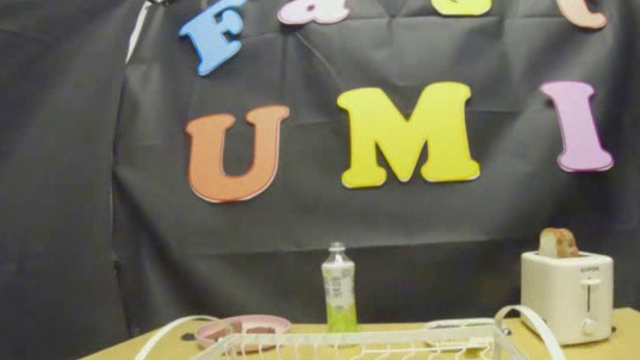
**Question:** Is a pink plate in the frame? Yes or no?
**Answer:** yes

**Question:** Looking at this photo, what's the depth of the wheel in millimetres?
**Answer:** not in frame

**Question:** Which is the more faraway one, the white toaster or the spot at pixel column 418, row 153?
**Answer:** the spot at pixel column 418, row 153

